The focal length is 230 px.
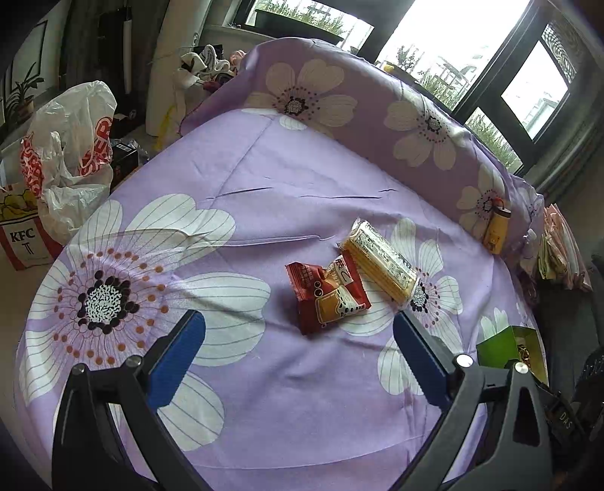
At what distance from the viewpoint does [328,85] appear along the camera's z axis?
41.0 cm

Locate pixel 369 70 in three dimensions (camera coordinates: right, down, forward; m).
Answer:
(0.156, -0.408, 0.403)

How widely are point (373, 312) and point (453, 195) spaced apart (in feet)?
1.550

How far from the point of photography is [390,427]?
153 mm

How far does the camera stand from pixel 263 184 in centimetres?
25.3

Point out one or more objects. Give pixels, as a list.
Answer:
- paper bag (26,238)

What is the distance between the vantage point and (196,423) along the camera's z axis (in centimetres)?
10.6

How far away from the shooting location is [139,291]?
13.7cm

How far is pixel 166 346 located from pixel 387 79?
0.605m

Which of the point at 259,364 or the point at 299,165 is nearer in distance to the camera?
the point at 259,364

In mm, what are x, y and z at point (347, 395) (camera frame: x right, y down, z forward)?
(38, 124, 164)

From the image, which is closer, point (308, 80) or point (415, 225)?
point (415, 225)

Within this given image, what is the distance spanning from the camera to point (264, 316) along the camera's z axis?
177mm

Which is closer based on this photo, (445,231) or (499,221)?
(445,231)

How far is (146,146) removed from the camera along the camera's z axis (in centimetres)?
74.4

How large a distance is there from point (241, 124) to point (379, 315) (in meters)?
0.332

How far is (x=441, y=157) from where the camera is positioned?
18.27 inches

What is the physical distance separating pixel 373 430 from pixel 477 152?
0.684m
